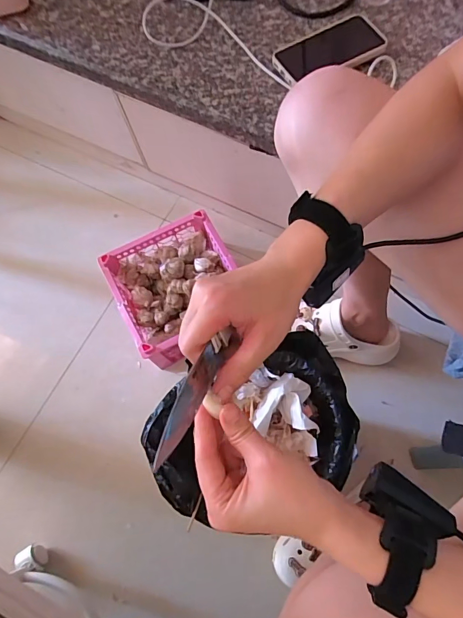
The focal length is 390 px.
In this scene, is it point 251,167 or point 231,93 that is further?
point 251,167

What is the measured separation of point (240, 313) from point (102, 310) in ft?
2.079

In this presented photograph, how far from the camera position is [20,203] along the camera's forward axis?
3.223 feet

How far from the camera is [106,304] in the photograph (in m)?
0.845

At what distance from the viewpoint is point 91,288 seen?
87.1cm

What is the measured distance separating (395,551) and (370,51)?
650mm

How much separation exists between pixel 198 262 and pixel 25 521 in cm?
55.7

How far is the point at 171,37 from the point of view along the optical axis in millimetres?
662

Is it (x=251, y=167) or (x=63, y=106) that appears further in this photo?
(x=63, y=106)

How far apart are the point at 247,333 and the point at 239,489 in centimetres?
10.8

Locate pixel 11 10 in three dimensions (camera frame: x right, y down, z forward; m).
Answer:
(-0.349, -0.476, 0.711)

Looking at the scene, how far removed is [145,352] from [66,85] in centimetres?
49.5

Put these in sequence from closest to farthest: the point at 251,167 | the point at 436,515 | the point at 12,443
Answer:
1. the point at 436,515
2. the point at 251,167
3. the point at 12,443

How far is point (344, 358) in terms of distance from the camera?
73.2 cm

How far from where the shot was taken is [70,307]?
86.7 centimetres

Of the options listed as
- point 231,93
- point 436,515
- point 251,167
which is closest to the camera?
point 436,515

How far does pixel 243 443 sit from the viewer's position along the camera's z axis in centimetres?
25.9

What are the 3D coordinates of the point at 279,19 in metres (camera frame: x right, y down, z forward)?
(0.083, -0.457, 0.659)

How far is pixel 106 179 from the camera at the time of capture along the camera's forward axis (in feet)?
3.197

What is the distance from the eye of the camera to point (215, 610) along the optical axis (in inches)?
24.67

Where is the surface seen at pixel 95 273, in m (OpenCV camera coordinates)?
(-0.287, -0.068, 0.878)

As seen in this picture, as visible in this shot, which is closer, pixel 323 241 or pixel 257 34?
pixel 323 241

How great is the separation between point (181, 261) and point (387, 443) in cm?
51.3
